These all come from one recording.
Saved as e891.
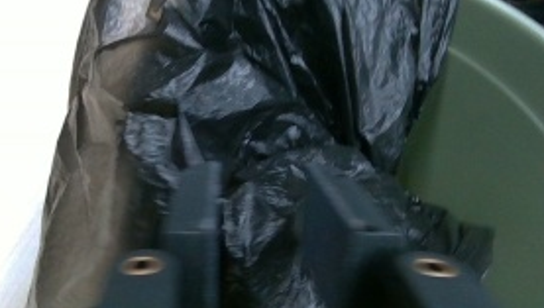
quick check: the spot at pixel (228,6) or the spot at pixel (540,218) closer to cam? The spot at pixel (228,6).
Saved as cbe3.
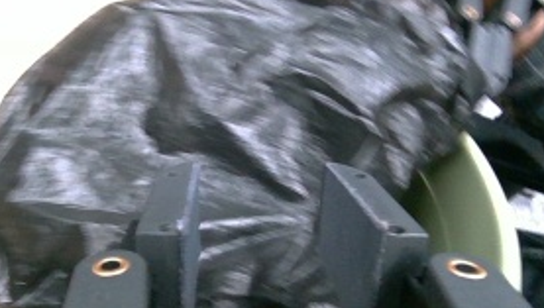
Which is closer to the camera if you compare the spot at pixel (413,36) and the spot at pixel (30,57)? The spot at pixel (413,36).
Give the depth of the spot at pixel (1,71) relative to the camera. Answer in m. 0.419 meters.
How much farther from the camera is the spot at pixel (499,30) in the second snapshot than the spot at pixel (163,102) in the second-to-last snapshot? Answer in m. 0.096 meters.
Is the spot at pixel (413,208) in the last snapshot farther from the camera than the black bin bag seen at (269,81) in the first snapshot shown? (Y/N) Y.
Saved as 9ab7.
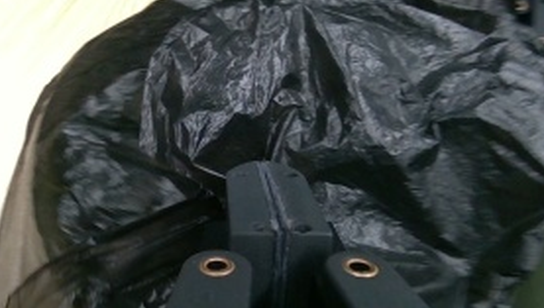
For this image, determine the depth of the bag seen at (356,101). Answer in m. 0.158 meters.
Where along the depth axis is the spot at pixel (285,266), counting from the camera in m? 0.084 meters.
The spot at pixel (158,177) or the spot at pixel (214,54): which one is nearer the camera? The spot at pixel (158,177).
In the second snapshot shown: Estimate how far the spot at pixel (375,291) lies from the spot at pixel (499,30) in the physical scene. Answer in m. 0.200 meters.
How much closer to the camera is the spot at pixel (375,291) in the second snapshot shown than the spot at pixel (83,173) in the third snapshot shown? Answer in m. 0.047 meters.
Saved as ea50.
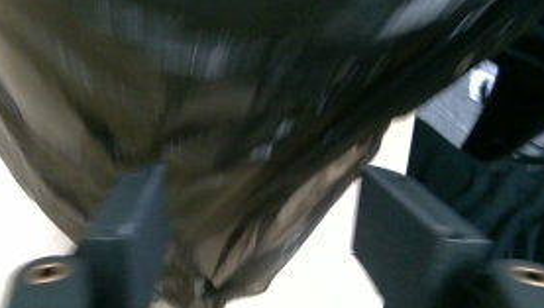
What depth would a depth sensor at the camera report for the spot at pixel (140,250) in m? 0.074 meters.
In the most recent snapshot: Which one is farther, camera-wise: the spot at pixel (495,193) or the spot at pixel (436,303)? The spot at pixel (495,193).
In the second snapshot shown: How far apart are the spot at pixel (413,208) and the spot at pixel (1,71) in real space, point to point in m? 0.418 meters.
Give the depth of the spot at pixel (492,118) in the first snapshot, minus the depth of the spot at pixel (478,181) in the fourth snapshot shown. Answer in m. -0.238 meters.
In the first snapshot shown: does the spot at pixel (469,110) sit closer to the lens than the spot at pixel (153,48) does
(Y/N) N.
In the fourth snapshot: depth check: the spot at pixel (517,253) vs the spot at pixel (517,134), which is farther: The spot at pixel (517,134).
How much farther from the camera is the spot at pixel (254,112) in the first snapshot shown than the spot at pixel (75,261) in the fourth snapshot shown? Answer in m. 0.084 meters.
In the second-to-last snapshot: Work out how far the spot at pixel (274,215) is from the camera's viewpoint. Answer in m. 0.089 meters.
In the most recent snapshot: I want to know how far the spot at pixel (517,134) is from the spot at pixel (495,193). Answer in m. 0.170 meters.
